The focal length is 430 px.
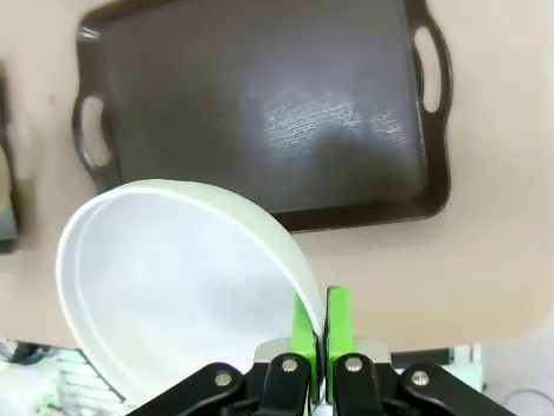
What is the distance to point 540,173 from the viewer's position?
392 mm

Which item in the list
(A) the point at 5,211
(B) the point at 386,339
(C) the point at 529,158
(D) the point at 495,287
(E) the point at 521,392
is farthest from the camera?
(E) the point at 521,392

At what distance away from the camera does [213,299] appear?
169 mm

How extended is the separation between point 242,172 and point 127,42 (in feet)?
0.69

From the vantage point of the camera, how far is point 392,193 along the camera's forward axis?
0.43 metres

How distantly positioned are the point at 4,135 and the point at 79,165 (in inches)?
6.22

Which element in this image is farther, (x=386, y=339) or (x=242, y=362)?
(x=386, y=339)

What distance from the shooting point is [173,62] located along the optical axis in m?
0.45

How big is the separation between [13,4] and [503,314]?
76.8 cm

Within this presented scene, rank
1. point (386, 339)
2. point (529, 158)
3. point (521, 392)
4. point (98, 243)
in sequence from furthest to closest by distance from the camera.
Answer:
point (521, 392)
point (386, 339)
point (529, 158)
point (98, 243)

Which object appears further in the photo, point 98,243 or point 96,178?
point 96,178

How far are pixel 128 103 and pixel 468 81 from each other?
1.235 feet

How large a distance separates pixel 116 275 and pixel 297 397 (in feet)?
0.32

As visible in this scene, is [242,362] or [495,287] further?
[495,287]

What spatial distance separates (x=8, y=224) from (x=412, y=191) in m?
0.57

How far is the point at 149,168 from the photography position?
0.49m

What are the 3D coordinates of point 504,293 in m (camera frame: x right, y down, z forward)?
(0.252, 0.097, 0.427)

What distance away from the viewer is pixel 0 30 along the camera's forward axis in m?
0.51

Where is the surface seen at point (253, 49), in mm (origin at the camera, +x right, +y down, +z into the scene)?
(-26, -165, 428)

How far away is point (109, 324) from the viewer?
0.556 ft

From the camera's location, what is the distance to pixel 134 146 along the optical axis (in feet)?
1.59

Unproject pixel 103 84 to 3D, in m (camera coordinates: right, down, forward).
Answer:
(-0.213, -0.147, 0.481)

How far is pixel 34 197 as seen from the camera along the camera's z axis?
54.7 cm
